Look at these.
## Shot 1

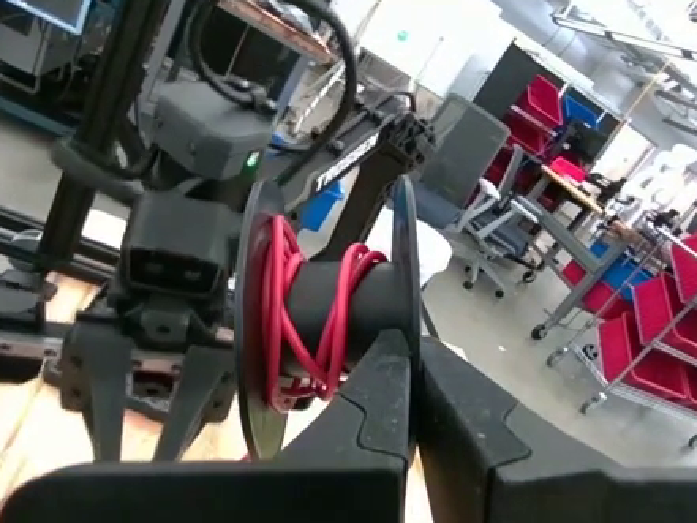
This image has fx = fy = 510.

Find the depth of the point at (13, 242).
0.65 m.
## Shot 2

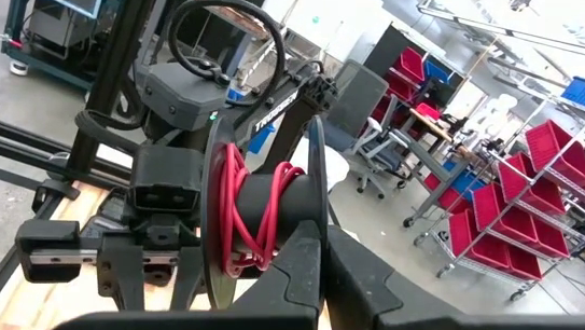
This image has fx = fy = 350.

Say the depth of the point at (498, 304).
3.22 m.
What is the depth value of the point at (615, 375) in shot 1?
2.97 m.
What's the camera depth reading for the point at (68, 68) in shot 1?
2.51 m.
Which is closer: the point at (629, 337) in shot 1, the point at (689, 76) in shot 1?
The point at (629, 337) in shot 1.
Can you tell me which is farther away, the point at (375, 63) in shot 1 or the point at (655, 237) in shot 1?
The point at (375, 63) in shot 1.
